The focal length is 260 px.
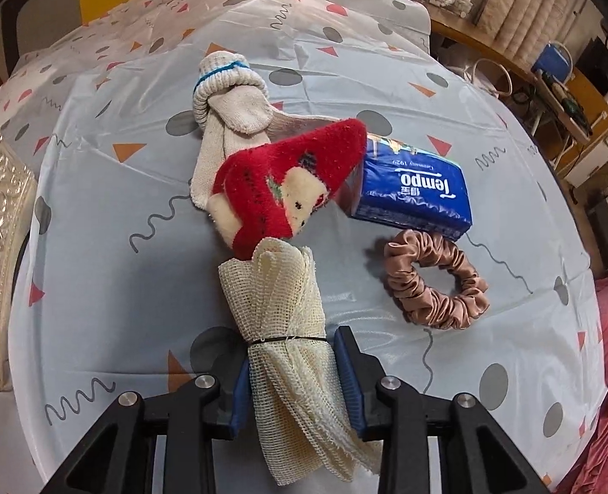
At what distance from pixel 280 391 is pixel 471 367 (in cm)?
11.9

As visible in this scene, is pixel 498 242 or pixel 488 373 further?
pixel 498 242

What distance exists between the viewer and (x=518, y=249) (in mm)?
162

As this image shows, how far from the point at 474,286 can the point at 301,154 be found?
123 millimetres

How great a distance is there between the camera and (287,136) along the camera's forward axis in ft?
0.52

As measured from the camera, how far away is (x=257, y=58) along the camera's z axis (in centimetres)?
21.1

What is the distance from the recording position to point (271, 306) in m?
0.10

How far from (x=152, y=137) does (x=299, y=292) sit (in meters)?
0.17

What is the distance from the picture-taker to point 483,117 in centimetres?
23.2

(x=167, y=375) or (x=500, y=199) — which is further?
(x=500, y=199)

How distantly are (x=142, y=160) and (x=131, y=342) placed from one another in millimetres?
126

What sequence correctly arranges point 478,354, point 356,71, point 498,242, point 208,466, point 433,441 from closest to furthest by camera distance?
point 208,466
point 433,441
point 478,354
point 498,242
point 356,71

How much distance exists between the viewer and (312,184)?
0.12 m

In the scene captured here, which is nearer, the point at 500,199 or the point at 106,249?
the point at 106,249

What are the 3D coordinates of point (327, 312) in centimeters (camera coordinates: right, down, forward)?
(1.2, 3.3, 12.8)

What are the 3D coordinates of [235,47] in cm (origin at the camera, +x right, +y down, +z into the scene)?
(-6.7, -20.6, 20.3)

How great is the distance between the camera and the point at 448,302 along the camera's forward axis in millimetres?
120

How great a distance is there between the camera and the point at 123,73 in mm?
197

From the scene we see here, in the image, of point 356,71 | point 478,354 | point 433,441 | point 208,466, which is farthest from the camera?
point 356,71

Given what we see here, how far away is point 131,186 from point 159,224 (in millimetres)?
43

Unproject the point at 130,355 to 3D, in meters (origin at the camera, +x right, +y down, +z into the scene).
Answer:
(-0.091, 0.056, 0.106)

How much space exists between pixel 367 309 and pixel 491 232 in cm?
12.5

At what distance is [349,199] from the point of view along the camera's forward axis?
0.16 m
